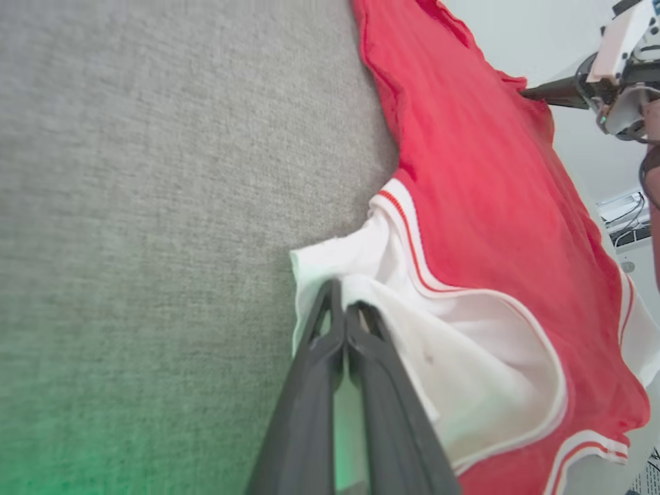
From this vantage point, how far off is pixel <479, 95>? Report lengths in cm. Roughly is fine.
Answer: 24
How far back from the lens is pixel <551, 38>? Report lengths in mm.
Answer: 526
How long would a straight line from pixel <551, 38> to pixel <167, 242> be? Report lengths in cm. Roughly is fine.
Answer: 69
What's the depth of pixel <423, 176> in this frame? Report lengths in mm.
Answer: 153
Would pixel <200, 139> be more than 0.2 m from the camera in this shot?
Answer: no
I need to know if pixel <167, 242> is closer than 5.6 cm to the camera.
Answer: no
